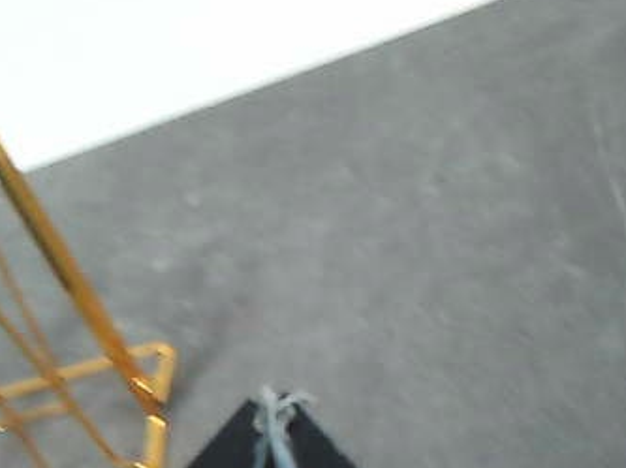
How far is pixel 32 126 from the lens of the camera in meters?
0.769

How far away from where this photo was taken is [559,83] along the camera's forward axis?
56.4 cm

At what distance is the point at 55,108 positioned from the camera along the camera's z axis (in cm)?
76.3

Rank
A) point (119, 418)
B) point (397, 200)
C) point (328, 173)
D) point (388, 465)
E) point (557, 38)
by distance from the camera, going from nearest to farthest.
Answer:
point (388, 465) → point (119, 418) → point (397, 200) → point (328, 173) → point (557, 38)

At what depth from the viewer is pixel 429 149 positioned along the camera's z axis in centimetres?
54.9

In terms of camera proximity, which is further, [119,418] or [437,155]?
[437,155]

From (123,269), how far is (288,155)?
148 mm

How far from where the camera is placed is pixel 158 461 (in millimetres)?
380

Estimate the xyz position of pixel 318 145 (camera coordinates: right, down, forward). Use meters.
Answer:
(0.004, -0.064, 0.610)

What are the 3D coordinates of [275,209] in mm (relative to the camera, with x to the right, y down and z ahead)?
(-25, -16, 551)

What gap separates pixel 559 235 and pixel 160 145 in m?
0.395

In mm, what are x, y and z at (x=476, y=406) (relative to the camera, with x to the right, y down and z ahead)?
(66, 70, 346)

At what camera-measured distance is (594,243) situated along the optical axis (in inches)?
16.14

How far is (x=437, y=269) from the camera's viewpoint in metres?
0.435

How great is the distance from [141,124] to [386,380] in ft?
1.547

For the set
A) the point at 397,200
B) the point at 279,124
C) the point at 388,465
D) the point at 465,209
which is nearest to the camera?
the point at 388,465

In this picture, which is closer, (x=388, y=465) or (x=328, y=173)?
(x=388, y=465)

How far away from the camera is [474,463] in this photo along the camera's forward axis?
322 millimetres

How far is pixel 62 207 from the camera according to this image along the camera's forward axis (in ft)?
2.226

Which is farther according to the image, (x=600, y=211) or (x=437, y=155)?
(x=437, y=155)

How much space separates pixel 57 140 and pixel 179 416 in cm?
44.5

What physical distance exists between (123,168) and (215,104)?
10.9 cm

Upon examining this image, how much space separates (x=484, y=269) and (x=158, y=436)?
17.7 cm
